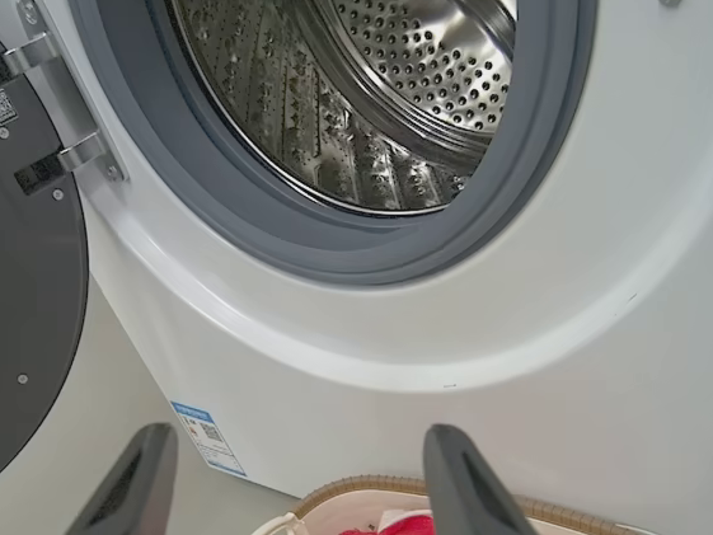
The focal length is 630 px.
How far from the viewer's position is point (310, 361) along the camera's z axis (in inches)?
19.32

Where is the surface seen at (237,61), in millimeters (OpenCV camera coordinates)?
(-104, -178, 554)

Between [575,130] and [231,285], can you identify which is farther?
[231,285]

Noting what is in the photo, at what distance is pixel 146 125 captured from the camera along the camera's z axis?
1.484 feet

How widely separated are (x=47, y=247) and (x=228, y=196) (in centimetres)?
15.1

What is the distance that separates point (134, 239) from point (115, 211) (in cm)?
2.8

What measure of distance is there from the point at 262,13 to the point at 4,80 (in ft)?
0.859

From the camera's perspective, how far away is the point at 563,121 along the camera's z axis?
0.309 meters

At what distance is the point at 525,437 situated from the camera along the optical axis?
1.333ft

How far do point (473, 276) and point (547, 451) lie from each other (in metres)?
0.125

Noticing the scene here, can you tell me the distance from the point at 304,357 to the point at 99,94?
254 millimetres

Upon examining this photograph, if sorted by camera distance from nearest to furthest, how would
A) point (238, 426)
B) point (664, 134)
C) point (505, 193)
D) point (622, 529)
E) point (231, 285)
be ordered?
point (664, 134) → point (505, 193) → point (622, 529) → point (231, 285) → point (238, 426)

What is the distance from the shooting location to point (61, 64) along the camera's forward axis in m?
0.457

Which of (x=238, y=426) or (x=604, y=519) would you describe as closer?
(x=604, y=519)

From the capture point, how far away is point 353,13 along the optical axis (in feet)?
2.213

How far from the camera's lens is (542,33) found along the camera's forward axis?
28.7 cm

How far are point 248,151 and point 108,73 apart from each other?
122 millimetres

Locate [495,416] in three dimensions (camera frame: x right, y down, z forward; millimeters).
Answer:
(90, 97, 409)

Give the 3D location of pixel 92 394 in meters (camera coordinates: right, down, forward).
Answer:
(-0.436, 0.209, 0.970)

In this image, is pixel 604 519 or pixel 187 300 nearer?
pixel 604 519

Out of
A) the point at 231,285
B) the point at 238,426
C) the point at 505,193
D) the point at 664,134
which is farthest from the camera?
the point at 238,426

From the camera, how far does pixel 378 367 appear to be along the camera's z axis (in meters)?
0.462

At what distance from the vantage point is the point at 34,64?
1.463 ft
